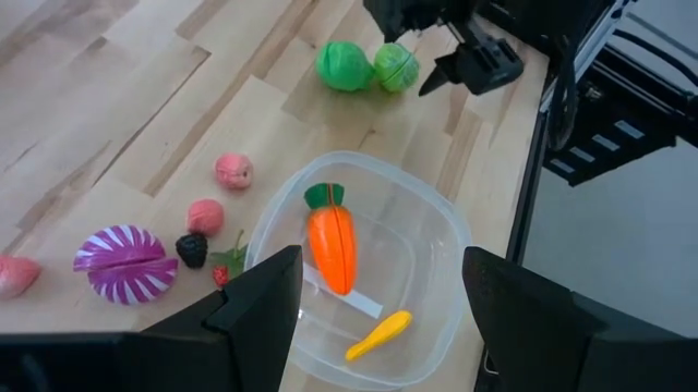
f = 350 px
Q: How far laterally do the gripper fingers have to travel to be aligned with the dark berry at (193, 250) (centimeters)? Digits only. Count right as positive.
A: -13.2
Q: How far laterally do the gripper fingers have to travel to be aligned with the orange carrot at (330, 242) (centimeters)? Digits only. Positive means right.
A: -2.7
Q: How far forward until the jaws are level with the orange carrot at (330, 242) (centimeters)? Digits only.
A: 15.3
Q: Looking down the gripper's axis, how far ahead of the tips is the dark berry at (193, 250) (centimeters)? Digits only.
A: 14.1
